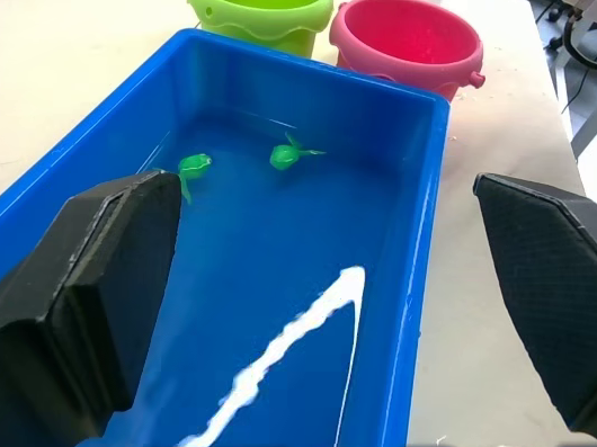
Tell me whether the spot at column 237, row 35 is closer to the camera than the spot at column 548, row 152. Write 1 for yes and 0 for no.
1
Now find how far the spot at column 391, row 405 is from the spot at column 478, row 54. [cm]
About 25.9 centimetres apart.
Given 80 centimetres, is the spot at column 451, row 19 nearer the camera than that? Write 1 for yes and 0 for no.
1
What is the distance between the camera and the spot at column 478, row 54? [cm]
Close to 29.6 centimetres.
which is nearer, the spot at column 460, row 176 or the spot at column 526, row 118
Going with the spot at column 460, row 176.
